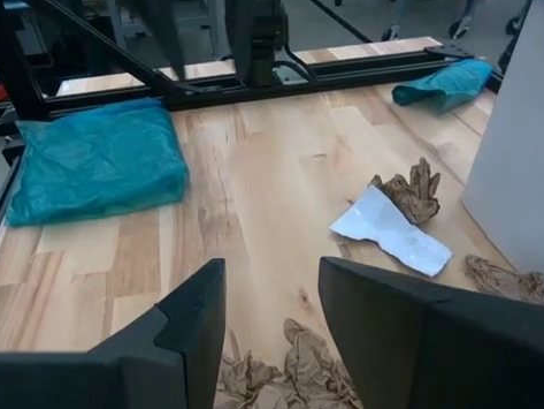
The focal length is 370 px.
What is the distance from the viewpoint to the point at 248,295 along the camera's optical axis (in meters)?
0.338

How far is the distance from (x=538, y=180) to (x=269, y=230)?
236mm

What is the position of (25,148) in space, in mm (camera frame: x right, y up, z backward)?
(-328, 75, -466)

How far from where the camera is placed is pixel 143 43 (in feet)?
9.135

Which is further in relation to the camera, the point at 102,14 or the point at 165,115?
the point at 102,14

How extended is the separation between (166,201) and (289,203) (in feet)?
0.469

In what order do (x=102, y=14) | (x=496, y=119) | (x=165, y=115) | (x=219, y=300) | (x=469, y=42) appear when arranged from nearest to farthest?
(x=219, y=300)
(x=496, y=119)
(x=165, y=115)
(x=102, y=14)
(x=469, y=42)

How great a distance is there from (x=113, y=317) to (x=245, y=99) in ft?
1.361

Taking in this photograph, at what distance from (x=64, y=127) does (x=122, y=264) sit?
0.840 feet

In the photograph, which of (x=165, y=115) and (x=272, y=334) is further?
(x=165, y=115)

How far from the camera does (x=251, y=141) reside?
52.8cm

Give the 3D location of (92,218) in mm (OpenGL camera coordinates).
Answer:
(-205, -16, -407)

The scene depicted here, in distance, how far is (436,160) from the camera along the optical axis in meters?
0.493

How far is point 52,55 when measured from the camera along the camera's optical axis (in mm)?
2295

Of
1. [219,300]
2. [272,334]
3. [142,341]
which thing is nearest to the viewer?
[142,341]

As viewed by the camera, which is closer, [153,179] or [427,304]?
[427,304]

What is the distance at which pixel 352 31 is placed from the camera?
305.1cm

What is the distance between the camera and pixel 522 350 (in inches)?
1.69

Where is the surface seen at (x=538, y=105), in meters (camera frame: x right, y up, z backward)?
(0.208, 0.078, -0.312)

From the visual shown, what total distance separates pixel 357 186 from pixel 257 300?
198mm

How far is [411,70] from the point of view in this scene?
2.190 feet

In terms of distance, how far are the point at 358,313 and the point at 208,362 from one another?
34mm

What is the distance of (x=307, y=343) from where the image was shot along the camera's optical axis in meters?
0.281
